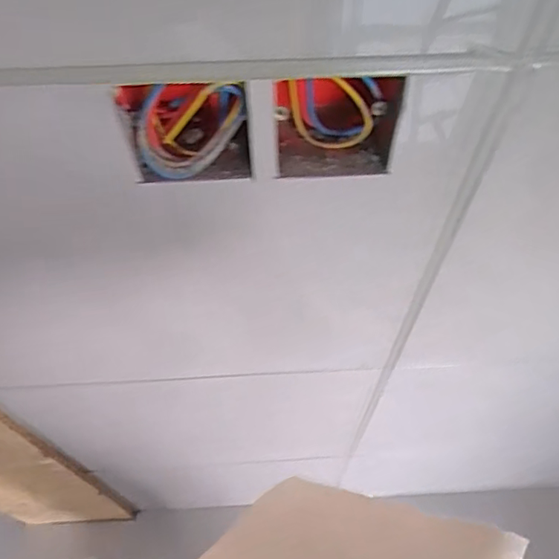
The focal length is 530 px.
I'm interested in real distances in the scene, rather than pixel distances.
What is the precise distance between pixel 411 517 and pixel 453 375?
0.44m

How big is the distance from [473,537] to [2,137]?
1.018ft

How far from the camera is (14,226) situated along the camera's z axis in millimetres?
371

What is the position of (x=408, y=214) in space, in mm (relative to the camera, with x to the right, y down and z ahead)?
(92, -46, 376)

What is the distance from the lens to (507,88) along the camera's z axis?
11.37 inches

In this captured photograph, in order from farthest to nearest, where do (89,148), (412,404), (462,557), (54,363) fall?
(412,404) > (54,363) > (89,148) > (462,557)

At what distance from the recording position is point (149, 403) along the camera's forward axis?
0.64 meters

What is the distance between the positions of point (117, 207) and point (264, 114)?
0.409ft

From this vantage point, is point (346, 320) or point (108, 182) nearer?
point (108, 182)

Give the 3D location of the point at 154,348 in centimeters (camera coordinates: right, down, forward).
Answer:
(-12.5, 6.8, 52.5)

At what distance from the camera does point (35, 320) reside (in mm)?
465

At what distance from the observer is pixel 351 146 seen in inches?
13.55

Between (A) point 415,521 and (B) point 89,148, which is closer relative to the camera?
(A) point 415,521

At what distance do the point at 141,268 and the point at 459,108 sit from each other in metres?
0.25

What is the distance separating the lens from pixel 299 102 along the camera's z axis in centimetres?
33.7

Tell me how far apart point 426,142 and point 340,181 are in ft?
0.19

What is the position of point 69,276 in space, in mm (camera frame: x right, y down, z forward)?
(-166, -2, 416)

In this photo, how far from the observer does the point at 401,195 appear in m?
0.36

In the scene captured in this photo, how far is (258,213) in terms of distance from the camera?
1.184 ft

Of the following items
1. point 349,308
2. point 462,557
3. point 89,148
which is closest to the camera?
point 462,557

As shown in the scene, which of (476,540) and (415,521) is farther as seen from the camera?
(415,521)

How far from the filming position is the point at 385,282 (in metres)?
0.45

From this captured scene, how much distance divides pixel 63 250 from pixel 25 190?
0.06 meters
